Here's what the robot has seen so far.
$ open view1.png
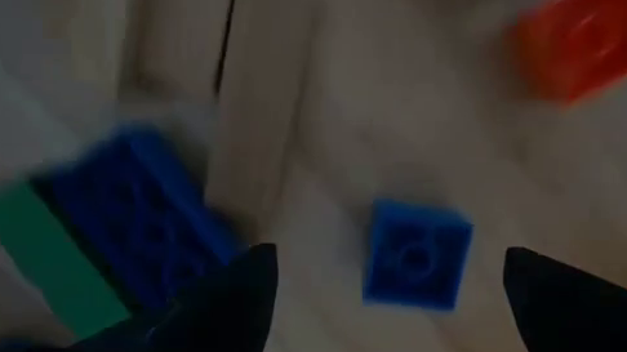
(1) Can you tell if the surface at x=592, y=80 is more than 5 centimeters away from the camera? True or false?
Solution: True.
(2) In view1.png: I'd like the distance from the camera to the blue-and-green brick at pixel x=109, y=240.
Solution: 13.7 centimeters.
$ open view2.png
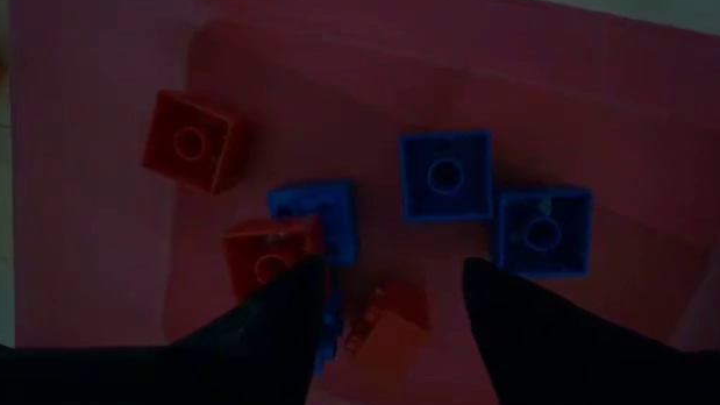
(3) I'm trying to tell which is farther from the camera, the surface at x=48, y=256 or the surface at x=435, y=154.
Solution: The surface at x=48, y=256.
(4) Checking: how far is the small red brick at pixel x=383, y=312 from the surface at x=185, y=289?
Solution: 10.6 centimeters.
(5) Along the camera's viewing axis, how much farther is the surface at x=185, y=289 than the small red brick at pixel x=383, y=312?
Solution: 4.6 centimeters.
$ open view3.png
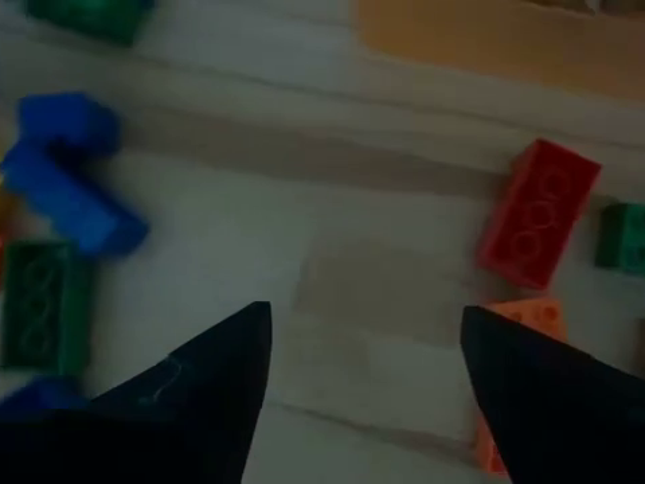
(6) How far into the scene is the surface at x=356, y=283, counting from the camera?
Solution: 22.2 centimeters.
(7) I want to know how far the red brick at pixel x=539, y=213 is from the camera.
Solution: 19.5 centimeters.
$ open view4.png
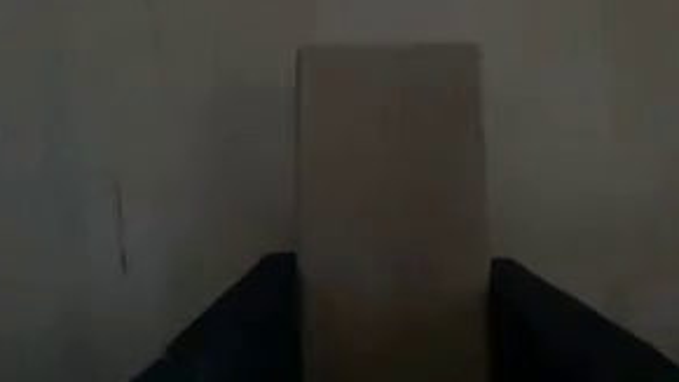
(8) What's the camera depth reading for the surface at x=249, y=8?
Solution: 10.8 centimeters.
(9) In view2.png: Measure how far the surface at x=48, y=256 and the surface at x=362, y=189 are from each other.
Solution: 16.8 centimeters.
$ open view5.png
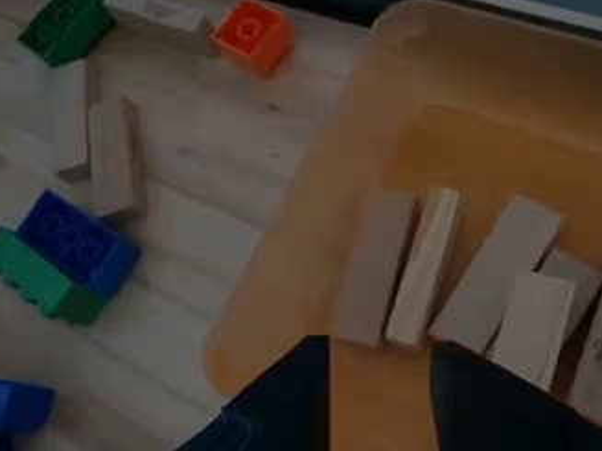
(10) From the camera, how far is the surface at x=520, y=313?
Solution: 23.6 centimeters.
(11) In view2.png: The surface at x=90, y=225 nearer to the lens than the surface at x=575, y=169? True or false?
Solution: False.
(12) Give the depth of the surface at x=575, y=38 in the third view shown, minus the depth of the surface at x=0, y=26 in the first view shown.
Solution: 6.5 centimeters.
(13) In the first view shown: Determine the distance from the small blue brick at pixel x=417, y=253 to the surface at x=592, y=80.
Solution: 7.6 centimeters.
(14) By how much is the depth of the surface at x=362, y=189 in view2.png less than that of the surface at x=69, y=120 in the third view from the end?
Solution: 4.0 centimeters.
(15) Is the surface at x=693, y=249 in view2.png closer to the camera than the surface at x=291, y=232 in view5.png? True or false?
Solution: True.
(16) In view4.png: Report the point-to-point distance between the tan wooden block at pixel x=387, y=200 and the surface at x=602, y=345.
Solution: 3.2 centimeters.
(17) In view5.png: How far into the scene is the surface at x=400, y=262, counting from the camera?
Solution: 27.5 centimeters.
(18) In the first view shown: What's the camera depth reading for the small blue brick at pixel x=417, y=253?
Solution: 13.6 centimeters.
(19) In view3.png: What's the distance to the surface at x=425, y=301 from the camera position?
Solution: 21.9 centimeters.
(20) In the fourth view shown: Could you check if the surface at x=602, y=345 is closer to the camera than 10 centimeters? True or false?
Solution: True.
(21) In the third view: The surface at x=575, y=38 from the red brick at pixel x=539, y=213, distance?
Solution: 10.0 centimeters.
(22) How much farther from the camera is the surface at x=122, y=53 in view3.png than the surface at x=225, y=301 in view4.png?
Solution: 14.9 centimeters.
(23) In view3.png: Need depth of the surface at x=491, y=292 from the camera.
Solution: 21.7 centimeters.
